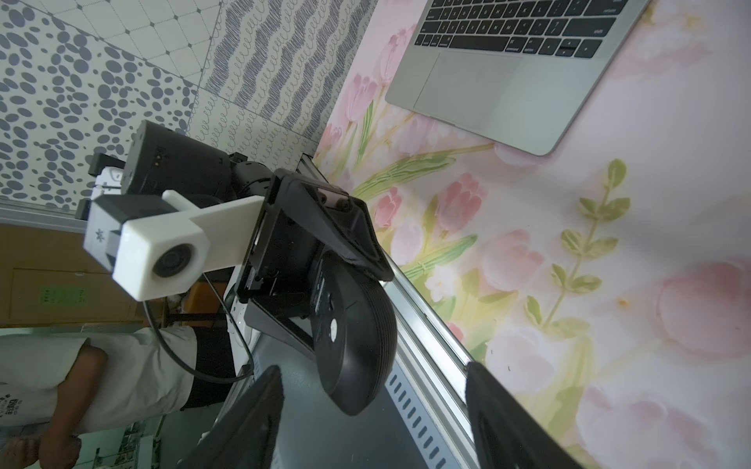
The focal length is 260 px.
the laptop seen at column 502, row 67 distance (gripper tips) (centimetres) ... 36.3
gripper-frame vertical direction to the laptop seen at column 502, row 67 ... up
